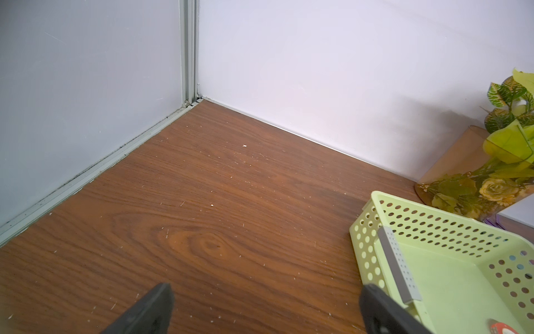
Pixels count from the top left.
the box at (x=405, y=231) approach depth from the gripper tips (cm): 19.2
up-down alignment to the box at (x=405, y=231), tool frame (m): 0.133 down
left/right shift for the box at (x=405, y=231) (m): 0.241 to the right
